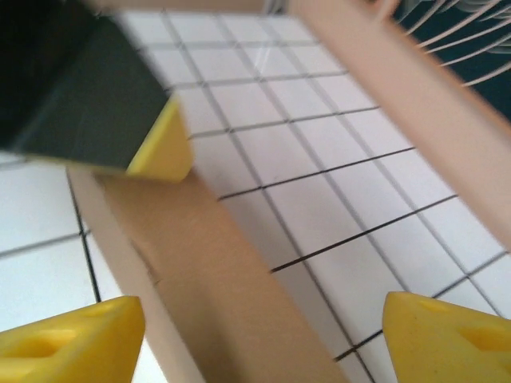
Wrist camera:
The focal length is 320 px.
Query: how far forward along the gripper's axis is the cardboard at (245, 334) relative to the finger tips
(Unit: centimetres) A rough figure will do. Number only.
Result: 2
